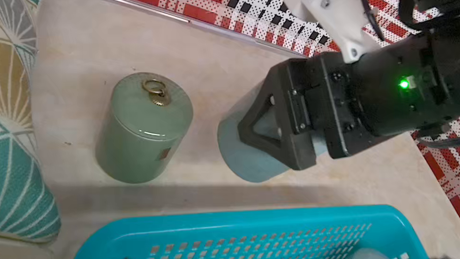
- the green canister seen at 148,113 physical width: 2.8 in
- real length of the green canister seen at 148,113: 4.4 in
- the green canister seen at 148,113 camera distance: 12.1 in
